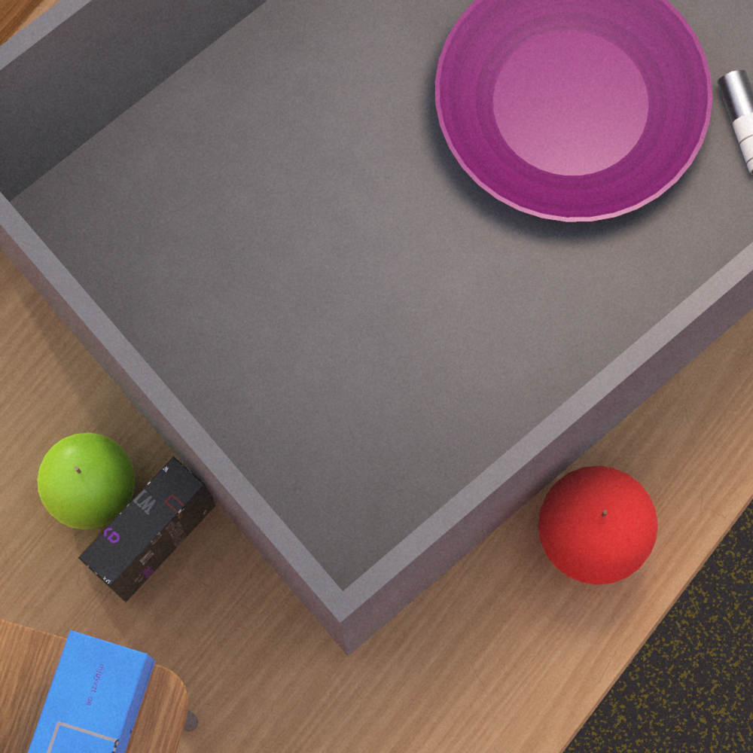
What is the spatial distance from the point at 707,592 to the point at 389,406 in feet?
2.854

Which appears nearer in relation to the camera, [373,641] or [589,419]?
[589,419]

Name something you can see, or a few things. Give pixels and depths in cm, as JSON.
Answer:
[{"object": "box", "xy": [148, 529], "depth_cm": 115.9}]

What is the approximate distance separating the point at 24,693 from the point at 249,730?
18.3 centimetres

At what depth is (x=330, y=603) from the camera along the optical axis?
1046 mm

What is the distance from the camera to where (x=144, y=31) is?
48.23 inches

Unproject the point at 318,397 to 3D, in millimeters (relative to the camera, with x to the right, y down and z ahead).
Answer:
(-39, 14, 1249)

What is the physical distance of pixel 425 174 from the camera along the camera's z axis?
128.8 cm

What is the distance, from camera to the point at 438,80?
127.9 cm

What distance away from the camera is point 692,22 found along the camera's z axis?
131.5cm

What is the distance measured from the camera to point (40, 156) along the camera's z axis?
1.264m

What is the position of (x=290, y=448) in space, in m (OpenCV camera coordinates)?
(-0.057, 0.048, 1.240)

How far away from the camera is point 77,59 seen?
3.908 ft

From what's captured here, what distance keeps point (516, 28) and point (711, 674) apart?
3.029 ft

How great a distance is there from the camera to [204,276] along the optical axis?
1.271 meters

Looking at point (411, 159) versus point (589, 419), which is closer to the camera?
point (589, 419)

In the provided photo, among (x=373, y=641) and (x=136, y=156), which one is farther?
(x=136, y=156)

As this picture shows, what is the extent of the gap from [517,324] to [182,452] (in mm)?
249
